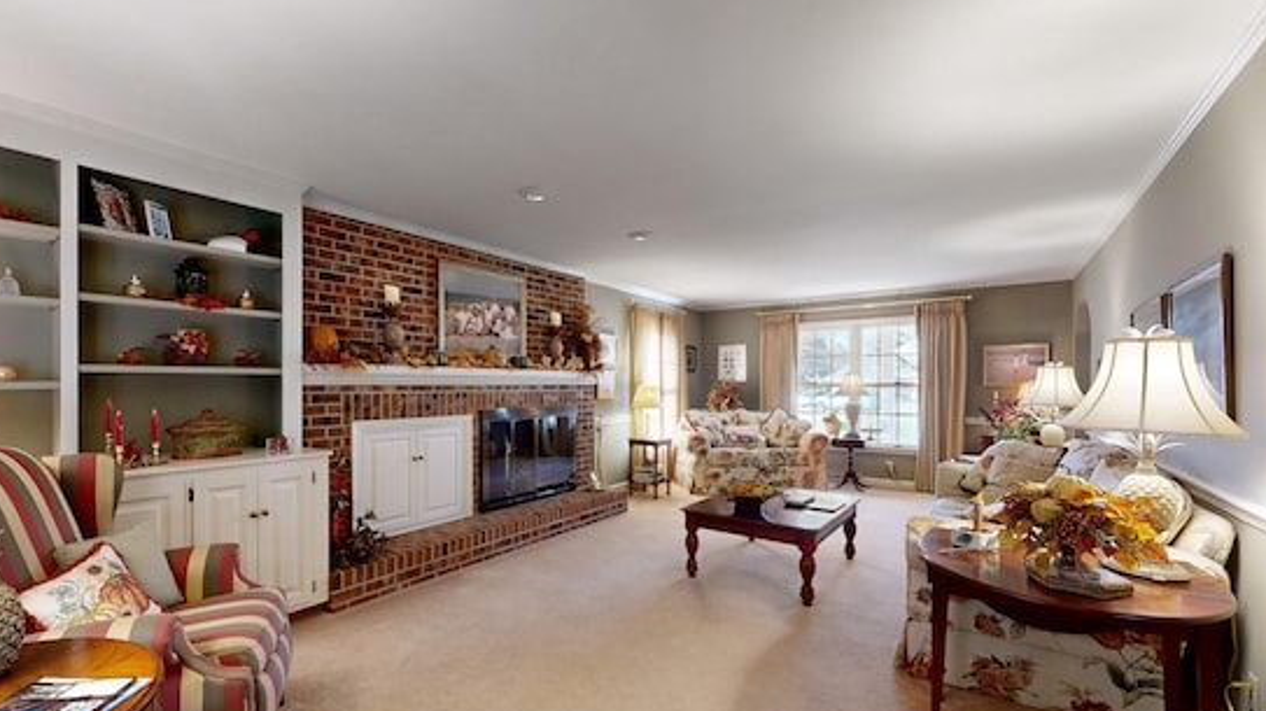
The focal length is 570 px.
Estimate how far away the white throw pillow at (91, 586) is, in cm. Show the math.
Opposite edges: (20, 598), (137, 579)
Physical size ≈ 33.8 cm
Size in the image = √((137 − 20)² + (598 − 579)²) = 119 px
Distance = focal length × physical size ÷ size in the image = 570 × 33.8 ÷ 119 = 161.9 cm
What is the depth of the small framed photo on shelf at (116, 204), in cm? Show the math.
Opposite edges: (90, 178), (136, 231)
Physical size ≈ 32.0 cm
Size in the image = √((136 − 90)² + (231 − 178)²) = 70 px
Distance = focal length × physical size ÷ size in the image = 570 × 32.0 ÷ 70 = 260.6 cm
